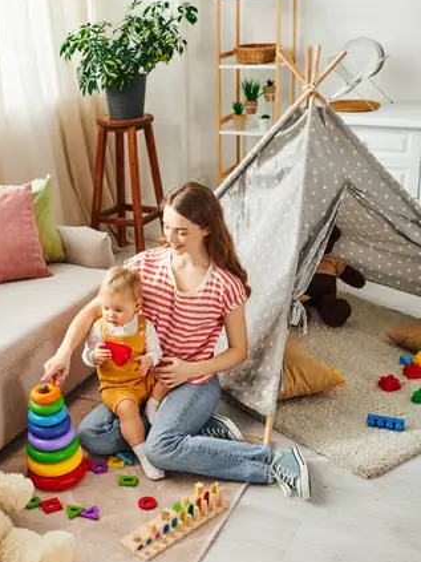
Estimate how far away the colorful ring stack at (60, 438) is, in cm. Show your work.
Endpoints: (33, 387), (72, 487)
Physical size ~ 31.4 cm
Size in pixels = sqrt((72 - 33)**2 + (487 - 387)**2) = 107 px
Focal length ~ 830 px
Depth = focal length * physical size / size in pixels = 830 * 31.4 / 107 = 243.6 cm
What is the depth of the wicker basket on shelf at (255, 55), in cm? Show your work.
Endpoints: (235, 54), (276, 54)
Physical size ~ 20.8 cm
Size in pixels = 276 - 235 = 41 px
Depth = focal length * physical size / size in pixels = 830 * 20.8 / 41 = 421.1 cm
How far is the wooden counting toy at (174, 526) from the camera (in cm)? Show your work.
Endpoints: (129, 551), (222, 488)
Physical size ~ 30.3 cm
Size in pixels = sqrt((222 - 129)**2 + (551 - 488)**2) = 112 px
Depth = focal length * physical size / size in pixels = 830 * 30.3 / 112 = 224.5 cm
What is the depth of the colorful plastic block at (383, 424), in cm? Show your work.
Endpoints: (366, 419), (405, 426)
Physical size ~ 12.6 cm
Size in pixels = sqrt((405 - 366)**2 + (426 - 419)**2) = 40 px
Depth = focal length * physical size / size in pixels = 830 * 12.6 / 40 = 261.4 cm
